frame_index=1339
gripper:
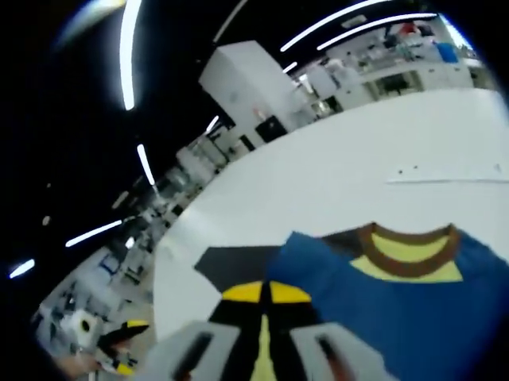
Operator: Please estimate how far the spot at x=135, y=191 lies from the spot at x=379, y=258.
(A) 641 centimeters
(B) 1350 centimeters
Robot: A
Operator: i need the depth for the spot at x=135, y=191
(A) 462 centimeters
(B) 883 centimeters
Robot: A
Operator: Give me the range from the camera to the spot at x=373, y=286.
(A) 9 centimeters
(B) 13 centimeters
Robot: B
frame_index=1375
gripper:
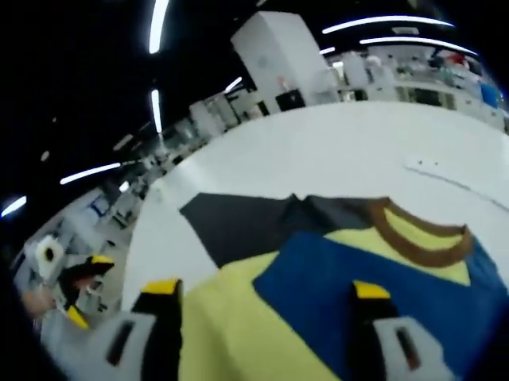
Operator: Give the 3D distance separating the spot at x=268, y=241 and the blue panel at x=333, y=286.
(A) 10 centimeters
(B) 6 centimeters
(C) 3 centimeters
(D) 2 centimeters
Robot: A
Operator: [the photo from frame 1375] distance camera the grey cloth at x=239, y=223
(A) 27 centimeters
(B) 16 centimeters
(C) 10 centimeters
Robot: A
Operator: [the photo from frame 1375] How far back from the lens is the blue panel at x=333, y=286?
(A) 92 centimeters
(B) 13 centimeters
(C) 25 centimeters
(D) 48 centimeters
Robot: B
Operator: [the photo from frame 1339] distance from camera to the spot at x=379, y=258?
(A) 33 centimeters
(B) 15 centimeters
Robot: B
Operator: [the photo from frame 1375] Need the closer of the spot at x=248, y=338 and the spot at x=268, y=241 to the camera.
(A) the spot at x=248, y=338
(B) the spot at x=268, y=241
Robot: A
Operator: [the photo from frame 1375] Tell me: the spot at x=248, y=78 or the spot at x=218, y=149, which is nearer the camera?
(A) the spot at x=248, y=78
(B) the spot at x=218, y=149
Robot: B
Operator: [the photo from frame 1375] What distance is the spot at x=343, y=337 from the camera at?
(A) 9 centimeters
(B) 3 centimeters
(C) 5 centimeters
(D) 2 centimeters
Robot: A
